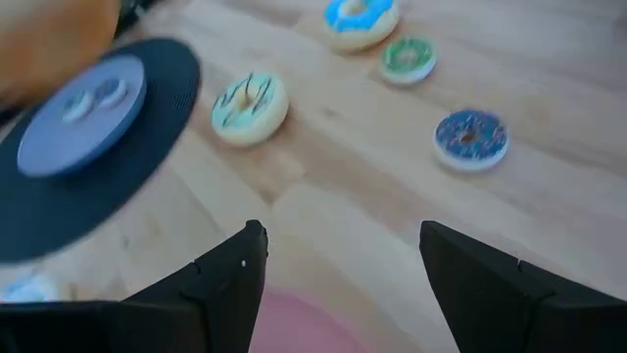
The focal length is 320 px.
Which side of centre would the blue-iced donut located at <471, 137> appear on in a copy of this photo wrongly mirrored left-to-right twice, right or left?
Right.

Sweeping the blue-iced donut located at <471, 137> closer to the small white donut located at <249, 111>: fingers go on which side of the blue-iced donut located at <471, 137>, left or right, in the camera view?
Right.

